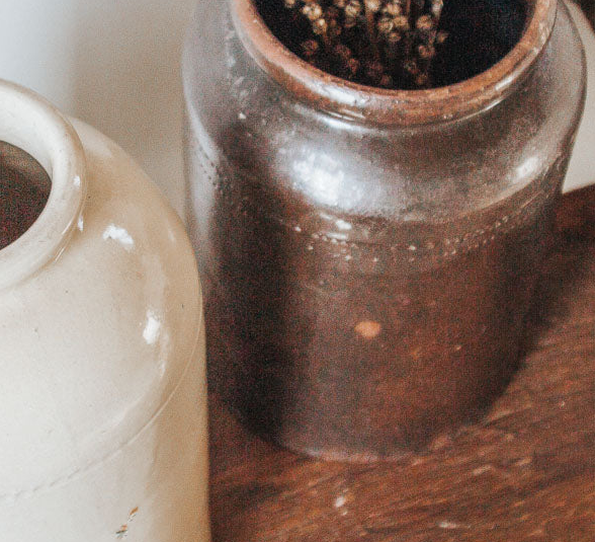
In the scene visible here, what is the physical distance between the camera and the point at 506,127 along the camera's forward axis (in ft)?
1.79

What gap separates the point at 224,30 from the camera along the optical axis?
22.4 inches

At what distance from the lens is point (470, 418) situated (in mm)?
746

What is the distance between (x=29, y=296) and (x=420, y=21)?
0.25 m

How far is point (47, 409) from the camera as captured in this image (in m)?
0.43

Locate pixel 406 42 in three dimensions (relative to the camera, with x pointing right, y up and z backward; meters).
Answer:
(0.06, 0.12, -0.59)

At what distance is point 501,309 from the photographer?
25.2 inches

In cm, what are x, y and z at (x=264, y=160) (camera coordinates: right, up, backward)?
(-2, 5, -55)

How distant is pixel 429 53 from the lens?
581 mm

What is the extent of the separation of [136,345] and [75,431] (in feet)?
0.13

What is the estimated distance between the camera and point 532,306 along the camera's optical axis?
78 centimetres

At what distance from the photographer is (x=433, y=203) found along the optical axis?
1.76 feet

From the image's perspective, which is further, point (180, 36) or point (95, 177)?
point (180, 36)

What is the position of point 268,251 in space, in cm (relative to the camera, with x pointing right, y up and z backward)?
(-2, 1, -58)

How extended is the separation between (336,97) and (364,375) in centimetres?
19

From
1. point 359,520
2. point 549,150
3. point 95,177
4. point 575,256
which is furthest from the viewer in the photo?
point 575,256

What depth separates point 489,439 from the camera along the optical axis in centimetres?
75

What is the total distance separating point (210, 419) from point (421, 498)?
0.14 metres

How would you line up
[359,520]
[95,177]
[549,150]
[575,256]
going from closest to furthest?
[95,177]
[549,150]
[359,520]
[575,256]

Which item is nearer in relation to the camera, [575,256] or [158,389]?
[158,389]

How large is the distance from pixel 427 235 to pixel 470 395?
19cm

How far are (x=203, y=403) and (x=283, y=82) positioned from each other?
156 mm
